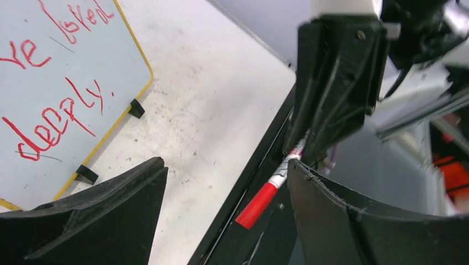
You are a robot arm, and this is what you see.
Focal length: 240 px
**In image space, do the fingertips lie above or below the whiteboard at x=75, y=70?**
below

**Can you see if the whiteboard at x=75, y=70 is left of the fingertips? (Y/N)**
Y

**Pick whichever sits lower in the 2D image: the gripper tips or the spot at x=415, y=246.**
the spot at x=415, y=246

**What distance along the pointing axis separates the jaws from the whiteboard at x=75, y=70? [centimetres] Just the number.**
18.6

